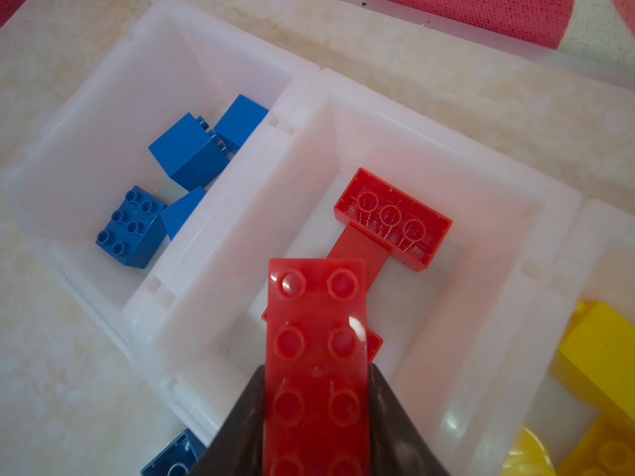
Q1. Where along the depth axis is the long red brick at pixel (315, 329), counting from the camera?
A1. 7.9 centimeters

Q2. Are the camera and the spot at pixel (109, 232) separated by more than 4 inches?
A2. yes

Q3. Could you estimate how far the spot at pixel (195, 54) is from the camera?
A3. 19.1 centimeters

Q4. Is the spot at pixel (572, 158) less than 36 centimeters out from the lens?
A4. yes

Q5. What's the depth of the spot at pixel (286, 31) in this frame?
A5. 24.9 centimeters

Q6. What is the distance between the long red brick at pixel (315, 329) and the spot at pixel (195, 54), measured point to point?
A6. 20.8 centimeters

